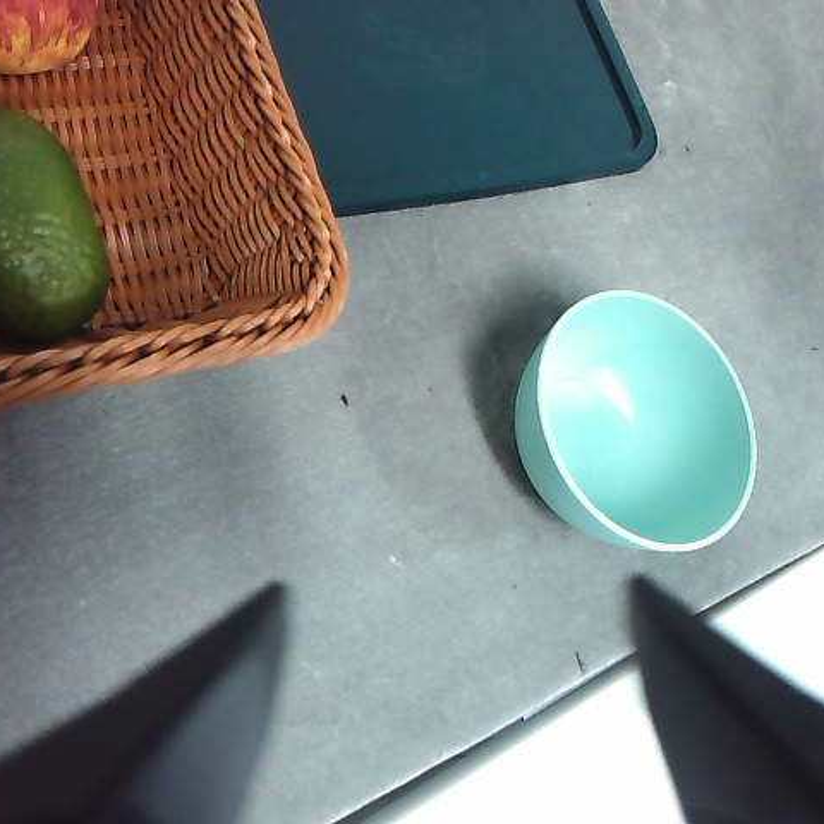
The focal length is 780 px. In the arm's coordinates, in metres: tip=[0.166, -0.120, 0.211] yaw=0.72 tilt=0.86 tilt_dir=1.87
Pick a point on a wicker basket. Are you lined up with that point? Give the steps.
Wicker basket: at (251, 205)
Going straight down, the gripper lands at: (237, 687)
Gap right in the picture ≈ -0.022 m
Gap up in the picture ≈ 0.174 m
Picture right, in the arm's axes = (cos(yaw), sin(yaw)) = (cos(0.72), sin(0.72)) = (0.752, 0.659)
Picture up, in the arm's axes = (-sin(yaw), cos(yaw)) = (-0.659, 0.752)
Move = gap right · picture right + gap up · picture up = -0.022 · (0.752, 0.659) + 0.174 · (-0.659, 0.752) = (-0.131, 0.116) m
New position = tip + move = (0.166, -0.120) + (-0.131, 0.116) = (0.035, -0.004) m
Distance to move = √((-0.131)² + 0.116²) = 0.175 m
Lined up (within 0.02 m)? 0.175 ≥ 0.02, so no
